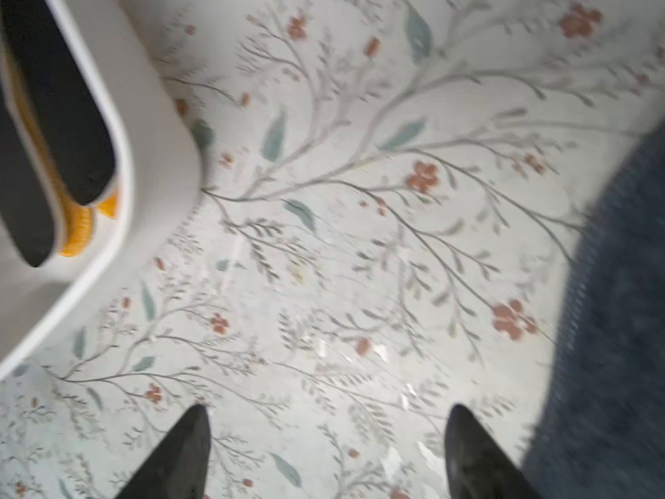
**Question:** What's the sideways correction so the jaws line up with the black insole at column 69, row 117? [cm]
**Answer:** left: 18.2 centimetres

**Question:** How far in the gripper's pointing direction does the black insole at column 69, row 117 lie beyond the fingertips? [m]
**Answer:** 0.208 metres

